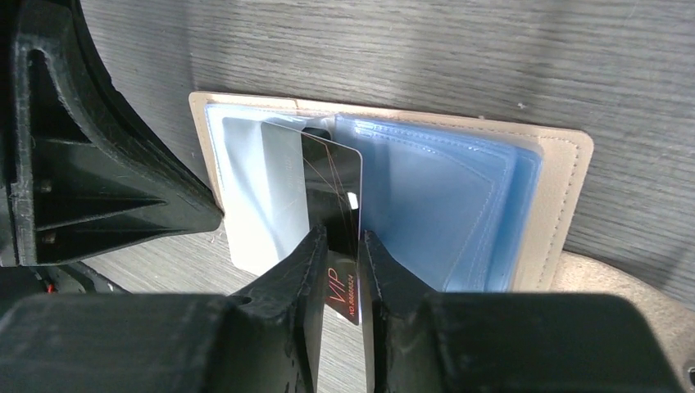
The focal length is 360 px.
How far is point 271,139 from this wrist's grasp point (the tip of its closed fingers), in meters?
0.05

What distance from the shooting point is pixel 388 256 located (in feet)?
0.36

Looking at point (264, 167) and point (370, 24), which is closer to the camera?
point (370, 24)

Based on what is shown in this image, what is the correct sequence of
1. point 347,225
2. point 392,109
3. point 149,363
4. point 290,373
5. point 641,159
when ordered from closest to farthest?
point 149,363, point 290,373, point 641,159, point 392,109, point 347,225

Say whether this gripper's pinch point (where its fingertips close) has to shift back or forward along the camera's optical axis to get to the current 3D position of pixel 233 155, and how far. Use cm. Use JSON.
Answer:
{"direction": "forward", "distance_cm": 2.2}

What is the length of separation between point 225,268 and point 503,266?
167 mm

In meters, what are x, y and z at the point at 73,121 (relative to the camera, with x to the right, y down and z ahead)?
(-0.089, -0.025, 0.113)

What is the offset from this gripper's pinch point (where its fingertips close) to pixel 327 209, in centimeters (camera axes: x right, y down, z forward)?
(-0.6, -1.2, 0.1)

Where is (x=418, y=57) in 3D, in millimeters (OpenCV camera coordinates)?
(22, -46, 115)

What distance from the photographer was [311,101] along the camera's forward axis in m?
0.14

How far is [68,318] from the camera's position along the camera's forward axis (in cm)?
3.3

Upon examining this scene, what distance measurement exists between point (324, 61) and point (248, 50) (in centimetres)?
3.7

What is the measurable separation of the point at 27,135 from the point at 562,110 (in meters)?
0.15

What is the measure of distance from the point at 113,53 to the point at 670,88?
0.23 metres

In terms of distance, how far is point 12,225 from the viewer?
12.1 centimetres

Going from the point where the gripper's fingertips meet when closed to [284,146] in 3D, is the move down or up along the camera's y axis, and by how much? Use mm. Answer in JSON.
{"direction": "up", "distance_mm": 39}

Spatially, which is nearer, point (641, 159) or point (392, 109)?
point (641, 159)

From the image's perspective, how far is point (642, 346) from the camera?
1.24 inches

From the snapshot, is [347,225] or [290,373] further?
[347,225]

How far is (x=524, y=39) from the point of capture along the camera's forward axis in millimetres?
99

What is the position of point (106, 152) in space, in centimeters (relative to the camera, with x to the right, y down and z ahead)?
(-8.3, -1.5, 11.9)

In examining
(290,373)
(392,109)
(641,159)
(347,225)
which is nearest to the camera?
(290,373)

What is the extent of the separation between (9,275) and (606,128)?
0.51 meters

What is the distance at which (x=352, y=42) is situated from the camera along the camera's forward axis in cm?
12.3

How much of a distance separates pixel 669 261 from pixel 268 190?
5.94 inches

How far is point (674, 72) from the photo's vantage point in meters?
0.09

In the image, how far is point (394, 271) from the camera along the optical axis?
0.316 ft
